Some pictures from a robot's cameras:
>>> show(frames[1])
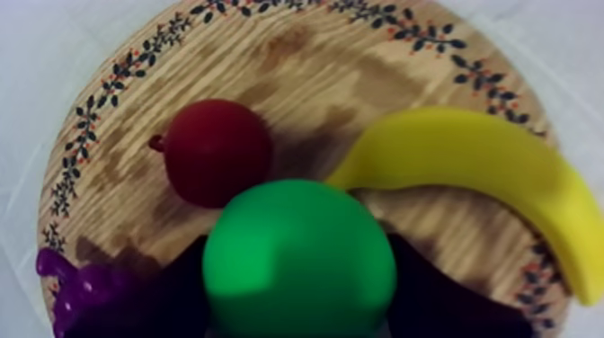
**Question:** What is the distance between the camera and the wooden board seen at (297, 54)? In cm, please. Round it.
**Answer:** About 17 centimeters from the camera.

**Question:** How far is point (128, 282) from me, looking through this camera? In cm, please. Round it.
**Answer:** Its depth is about 13 centimeters.

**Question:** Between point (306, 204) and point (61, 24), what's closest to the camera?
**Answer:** It's point (306, 204).

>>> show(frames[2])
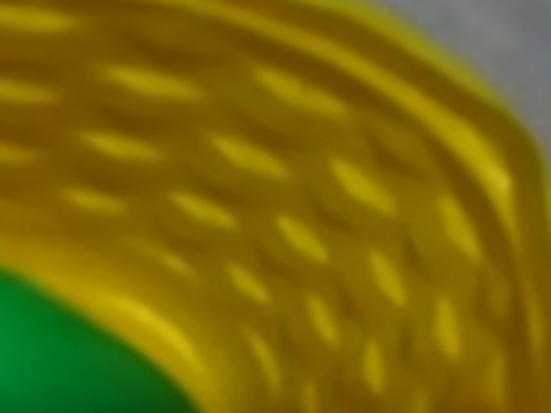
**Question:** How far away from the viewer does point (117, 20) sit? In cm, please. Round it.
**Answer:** I'd say 18 centimeters.

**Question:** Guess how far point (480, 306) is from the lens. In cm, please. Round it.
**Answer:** 19 centimeters from the camera.

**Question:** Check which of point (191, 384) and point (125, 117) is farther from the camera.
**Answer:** Point (191, 384) is further away.

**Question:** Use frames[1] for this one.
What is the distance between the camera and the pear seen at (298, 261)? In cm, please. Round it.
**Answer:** About 10 centimeters from the camera.

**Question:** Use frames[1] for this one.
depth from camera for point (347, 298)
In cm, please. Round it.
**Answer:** The depth is 9 centimeters.

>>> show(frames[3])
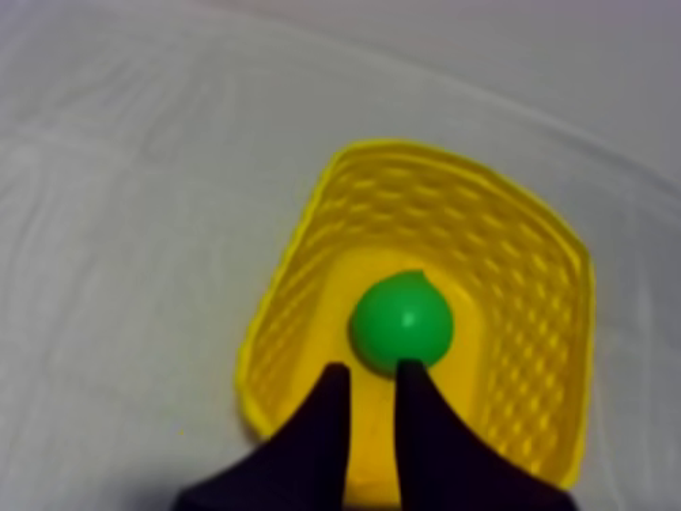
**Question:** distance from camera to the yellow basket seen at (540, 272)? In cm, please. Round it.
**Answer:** It's about 34 centimeters away.

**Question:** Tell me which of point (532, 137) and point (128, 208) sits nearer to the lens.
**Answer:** point (128, 208)

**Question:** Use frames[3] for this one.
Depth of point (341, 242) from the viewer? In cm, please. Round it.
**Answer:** Somewhere near 37 centimeters.

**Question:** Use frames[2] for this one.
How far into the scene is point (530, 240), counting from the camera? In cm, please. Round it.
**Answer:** 18 centimeters from the camera.

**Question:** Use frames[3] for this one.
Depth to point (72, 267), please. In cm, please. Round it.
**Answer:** Roughly 32 centimeters from the viewpoint.

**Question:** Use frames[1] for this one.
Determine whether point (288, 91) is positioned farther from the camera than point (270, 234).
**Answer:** Yes.

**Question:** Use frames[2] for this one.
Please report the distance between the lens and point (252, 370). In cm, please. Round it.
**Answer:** 24 centimeters, roughly.

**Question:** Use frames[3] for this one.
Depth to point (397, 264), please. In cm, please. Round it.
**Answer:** Its depth is about 39 centimeters.

